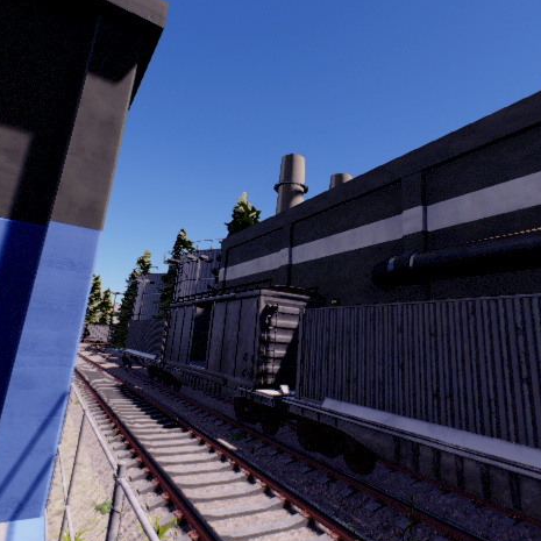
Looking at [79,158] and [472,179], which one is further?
[472,179]

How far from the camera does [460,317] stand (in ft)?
24.2

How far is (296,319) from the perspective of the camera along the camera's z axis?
14.2 metres

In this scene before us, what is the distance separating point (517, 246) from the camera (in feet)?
31.8

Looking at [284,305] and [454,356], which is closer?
[454,356]

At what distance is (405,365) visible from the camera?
27.4ft

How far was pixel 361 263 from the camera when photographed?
16.7 m

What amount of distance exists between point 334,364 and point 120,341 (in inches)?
2409

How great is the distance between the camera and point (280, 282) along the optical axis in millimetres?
21780

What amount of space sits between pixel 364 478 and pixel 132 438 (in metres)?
6.25

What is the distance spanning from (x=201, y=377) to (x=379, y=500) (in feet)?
32.2

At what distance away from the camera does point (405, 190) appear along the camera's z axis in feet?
48.6

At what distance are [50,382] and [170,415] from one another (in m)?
8.29

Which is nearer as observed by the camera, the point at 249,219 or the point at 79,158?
the point at 79,158

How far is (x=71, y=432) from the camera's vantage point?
12.2m

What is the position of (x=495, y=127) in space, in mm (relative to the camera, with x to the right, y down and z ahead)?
(7396, -4747, 11877)

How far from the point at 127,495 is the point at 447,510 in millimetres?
8019

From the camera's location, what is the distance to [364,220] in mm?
16867

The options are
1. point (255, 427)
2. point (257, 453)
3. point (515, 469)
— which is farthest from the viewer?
point (255, 427)

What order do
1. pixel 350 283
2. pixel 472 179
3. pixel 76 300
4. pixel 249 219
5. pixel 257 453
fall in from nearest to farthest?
pixel 76 300 → pixel 257 453 → pixel 472 179 → pixel 350 283 → pixel 249 219

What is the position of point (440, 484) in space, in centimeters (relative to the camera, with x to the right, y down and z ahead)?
(404, 504, 935)

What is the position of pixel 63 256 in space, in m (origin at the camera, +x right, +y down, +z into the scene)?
(-3.99, -0.30, 7.19)

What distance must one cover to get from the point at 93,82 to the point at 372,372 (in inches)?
360
